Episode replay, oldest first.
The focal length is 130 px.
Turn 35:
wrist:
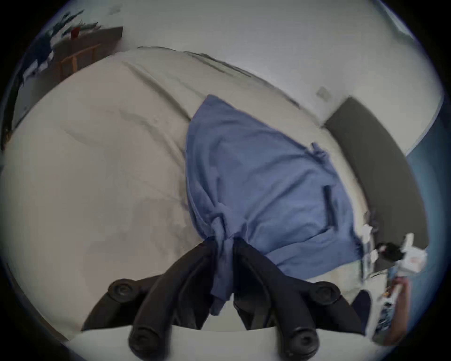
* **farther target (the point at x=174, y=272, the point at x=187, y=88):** point at x=187, y=88
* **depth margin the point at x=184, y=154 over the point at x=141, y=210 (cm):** 8
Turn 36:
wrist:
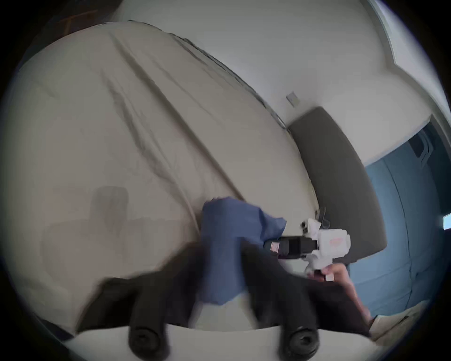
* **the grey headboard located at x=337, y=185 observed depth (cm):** 81
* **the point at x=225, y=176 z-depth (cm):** 30
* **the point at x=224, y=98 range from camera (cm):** 49
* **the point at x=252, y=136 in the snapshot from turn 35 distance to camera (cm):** 32
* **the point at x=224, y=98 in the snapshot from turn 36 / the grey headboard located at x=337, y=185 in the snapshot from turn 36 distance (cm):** 101
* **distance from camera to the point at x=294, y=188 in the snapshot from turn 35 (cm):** 26
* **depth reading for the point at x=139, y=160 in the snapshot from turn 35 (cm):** 20
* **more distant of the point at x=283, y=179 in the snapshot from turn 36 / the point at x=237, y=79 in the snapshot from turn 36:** point at x=237, y=79 in the snapshot from turn 36
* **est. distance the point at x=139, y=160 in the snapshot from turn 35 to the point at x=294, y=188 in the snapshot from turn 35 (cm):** 31
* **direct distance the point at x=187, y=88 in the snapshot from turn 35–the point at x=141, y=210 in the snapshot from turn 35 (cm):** 51
